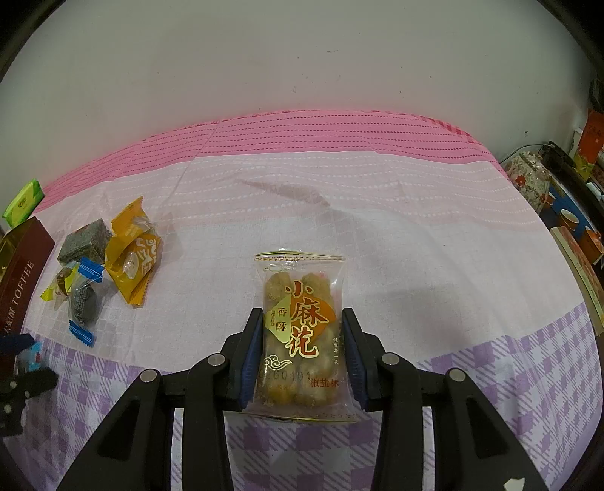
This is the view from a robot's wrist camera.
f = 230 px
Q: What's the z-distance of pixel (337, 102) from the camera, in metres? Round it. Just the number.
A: 0.36
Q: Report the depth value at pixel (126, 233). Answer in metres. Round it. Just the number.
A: 0.14
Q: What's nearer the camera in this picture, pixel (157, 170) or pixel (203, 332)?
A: pixel (203, 332)
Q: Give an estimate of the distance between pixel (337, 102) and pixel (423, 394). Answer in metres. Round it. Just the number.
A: 0.45
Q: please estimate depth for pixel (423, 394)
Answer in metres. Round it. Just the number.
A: 0.06
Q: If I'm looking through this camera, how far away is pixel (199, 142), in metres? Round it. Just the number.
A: 0.31
